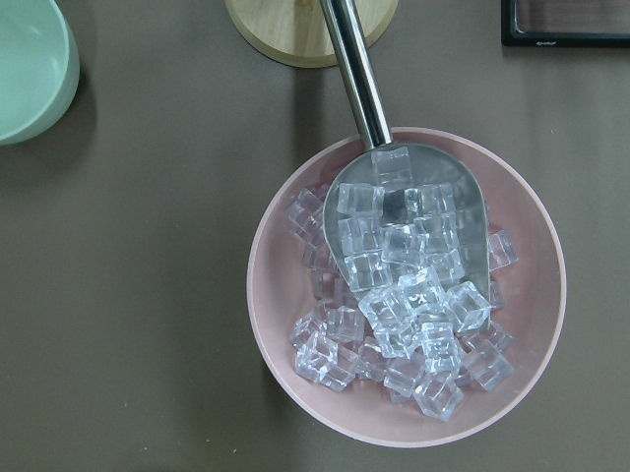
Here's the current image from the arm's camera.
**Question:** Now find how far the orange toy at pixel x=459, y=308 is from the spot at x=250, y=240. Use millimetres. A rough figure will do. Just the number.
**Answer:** No orange toy visible.

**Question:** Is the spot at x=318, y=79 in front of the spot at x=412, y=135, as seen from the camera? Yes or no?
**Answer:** No.

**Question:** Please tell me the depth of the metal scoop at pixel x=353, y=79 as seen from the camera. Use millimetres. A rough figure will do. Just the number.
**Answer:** 259

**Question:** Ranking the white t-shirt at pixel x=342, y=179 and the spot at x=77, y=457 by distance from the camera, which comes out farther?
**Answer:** No white t-shirt visible.

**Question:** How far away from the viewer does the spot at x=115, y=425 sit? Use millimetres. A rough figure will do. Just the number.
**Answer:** 374

